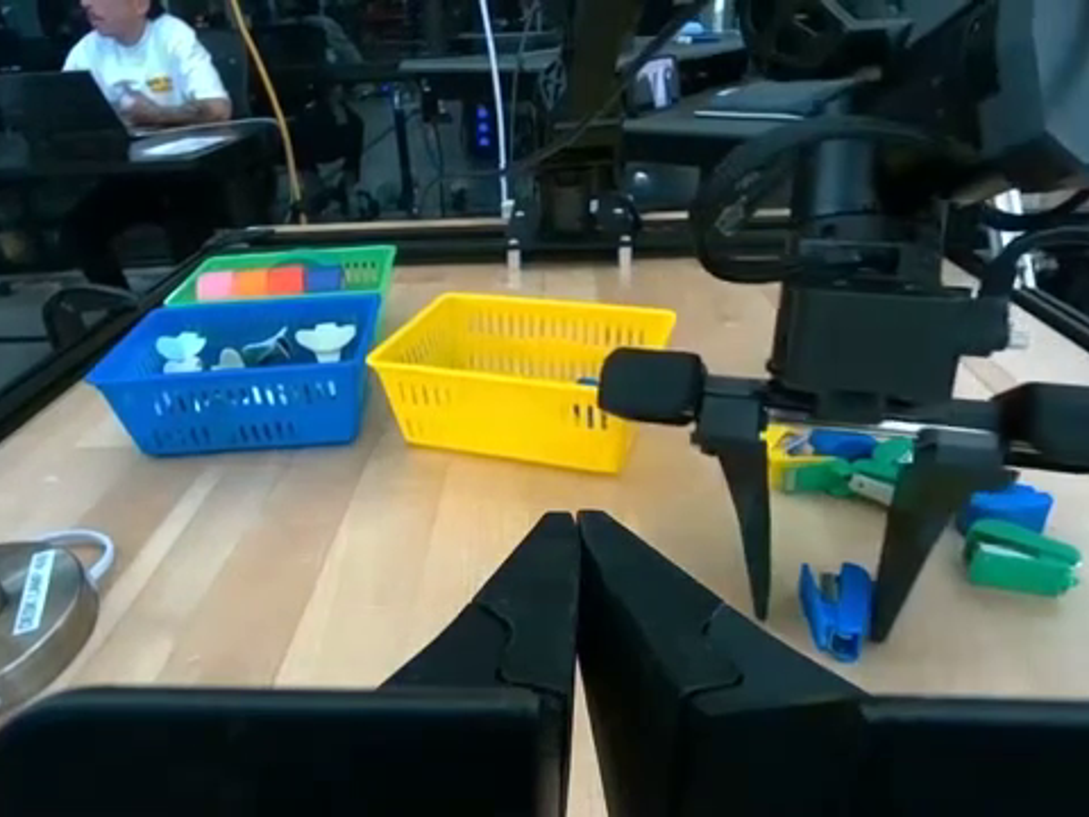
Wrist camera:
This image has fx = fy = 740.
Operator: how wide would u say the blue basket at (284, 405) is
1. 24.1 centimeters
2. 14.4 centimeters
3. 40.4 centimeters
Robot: 2
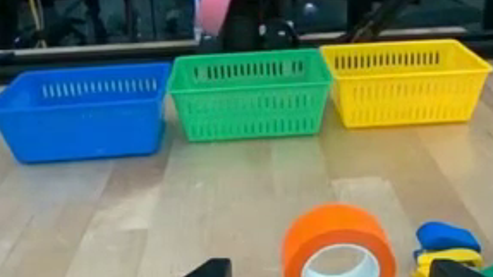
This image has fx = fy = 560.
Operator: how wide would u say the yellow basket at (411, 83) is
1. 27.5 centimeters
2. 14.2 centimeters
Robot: 2
